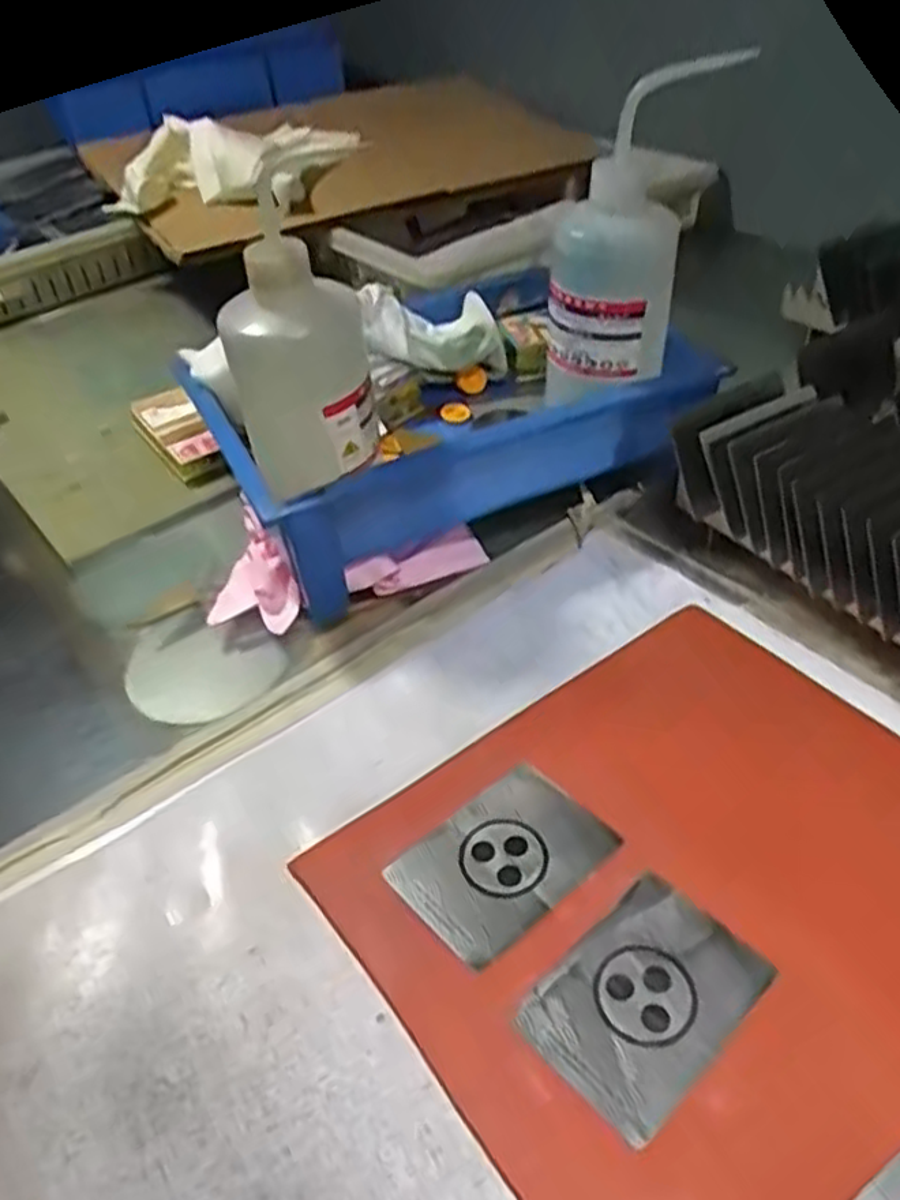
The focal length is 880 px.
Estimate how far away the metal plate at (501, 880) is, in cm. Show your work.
Edges: (427, 927), (571, 798)
Actual size ≈ 8.4 cm
Size in pixels = √((571 - 427)² + (927 - 798)²) = 193 px
Depth = focal length · actual size / size in pixels = 880 · 8.4 / 193 = 38.3 cm
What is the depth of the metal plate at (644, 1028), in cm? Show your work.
Edges: (729, 930), (574, 1090)
Actual size ≈ 8.4 cm
Size in pixels = √((729 - 574)² + (1090 - 930)²) = 223 px
Depth = focal length · actual size / size in pixels = 880 · 8.4 / 223 = 33.1 cm
